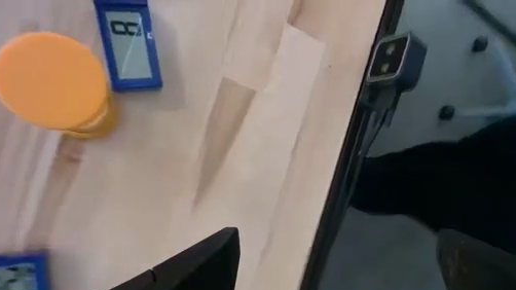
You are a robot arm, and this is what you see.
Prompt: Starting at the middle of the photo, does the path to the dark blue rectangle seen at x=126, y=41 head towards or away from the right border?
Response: away from

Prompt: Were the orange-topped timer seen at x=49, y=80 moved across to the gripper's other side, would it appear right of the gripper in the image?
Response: yes

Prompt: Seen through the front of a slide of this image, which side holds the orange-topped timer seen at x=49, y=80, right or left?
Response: left

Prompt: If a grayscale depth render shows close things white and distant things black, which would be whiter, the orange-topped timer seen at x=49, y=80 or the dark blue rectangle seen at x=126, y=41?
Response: the orange-topped timer

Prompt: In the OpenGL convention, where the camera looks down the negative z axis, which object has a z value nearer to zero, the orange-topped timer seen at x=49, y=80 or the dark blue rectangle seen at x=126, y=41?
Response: the orange-topped timer

